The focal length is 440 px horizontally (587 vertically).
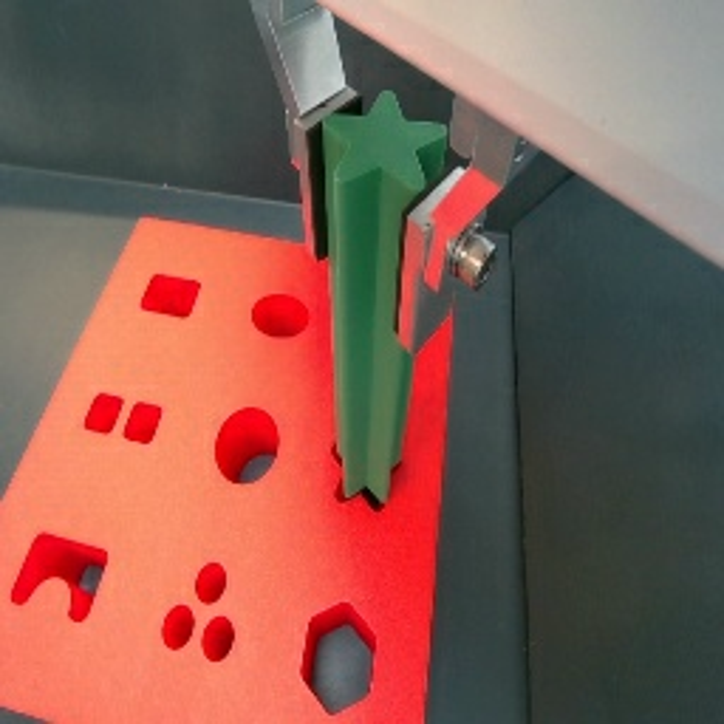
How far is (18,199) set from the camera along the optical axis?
1.309 ft

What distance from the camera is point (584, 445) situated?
260 millimetres

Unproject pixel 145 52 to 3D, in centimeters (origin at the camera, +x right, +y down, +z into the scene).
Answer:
(-15.7, -17.5, 32.9)

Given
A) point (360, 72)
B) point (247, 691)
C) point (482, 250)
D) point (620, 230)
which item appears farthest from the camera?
point (360, 72)

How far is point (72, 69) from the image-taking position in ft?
1.135

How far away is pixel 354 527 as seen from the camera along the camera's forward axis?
22.8cm

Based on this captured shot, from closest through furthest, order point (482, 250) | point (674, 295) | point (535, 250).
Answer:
point (482, 250) → point (674, 295) → point (535, 250)

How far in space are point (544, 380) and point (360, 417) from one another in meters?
0.169

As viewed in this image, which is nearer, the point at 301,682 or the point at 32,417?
the point at 301,682

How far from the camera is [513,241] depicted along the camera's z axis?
1.217 feet

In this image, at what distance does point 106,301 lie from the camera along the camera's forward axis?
29.0cm

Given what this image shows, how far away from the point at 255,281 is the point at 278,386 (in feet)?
0.212

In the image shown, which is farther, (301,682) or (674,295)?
(674,295)

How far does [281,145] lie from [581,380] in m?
0.259

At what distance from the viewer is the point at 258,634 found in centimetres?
20.7

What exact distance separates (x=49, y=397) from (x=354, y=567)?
24.7cm

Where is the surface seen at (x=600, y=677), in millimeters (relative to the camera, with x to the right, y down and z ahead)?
(120, 115, 212)

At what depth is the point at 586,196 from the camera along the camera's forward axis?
0.325m

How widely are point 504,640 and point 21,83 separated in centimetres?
47.7

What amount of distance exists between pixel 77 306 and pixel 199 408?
16.8 centimetres

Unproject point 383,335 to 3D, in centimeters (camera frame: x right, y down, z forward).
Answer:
(1.0, -0.7, 15.6)

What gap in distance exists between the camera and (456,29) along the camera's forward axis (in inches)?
3.04

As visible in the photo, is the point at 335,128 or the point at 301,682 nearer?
the point at 335,128
